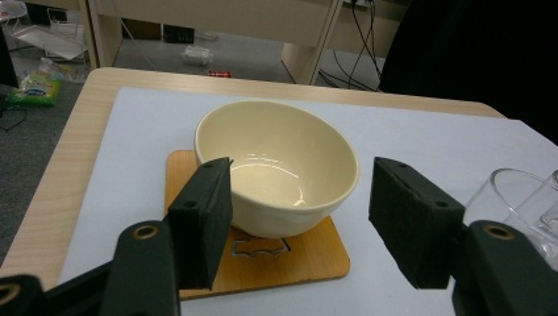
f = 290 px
Question: Give me the depth of the smooth cream bowl at (279,169).
a. 100.6 cm
b. 52.2 cm
c. 194.0 cm
d. 27.1 cm
Answer: d

Question: Give the depth of point (138,165) relative to the camera.
a. 14.3 cm
b. 8.0 cm
c. 25.5 cm
Answer: c

Question: Depth estimate for the flat orange wooden coaster at (283,257), please.
a. 10.2 cm
b. 21.5 cm
Answer: b

Question: What's the camera's distance to point (277,236)?
a. 9.2 cm
b. 19.6 cm
Answer: b

Question: Is point (388,67) or point (304,299) the nearer one?
a. point (304,299)
b. point (388,67)
Answer: a

Question: I'm trying to tell which is farther from the camera, point (125,186) or point (73,150).
a. point (125,186)
b. point (73,150)
Answer: b

Question: How far does the camera sit from point (482,217)?
a. 5.2 cm
b. 21.3 cm
c. 10.5 cm
Answer: b

Question: How much distance lies between the flat orange wooden coaster at (283,257) and the smooth cream bowl at (279,169), point to point?
a. 8.5 cm
b. 1.3 cm
c. 4.5 cm
d. 2.4 cm
Answer: a

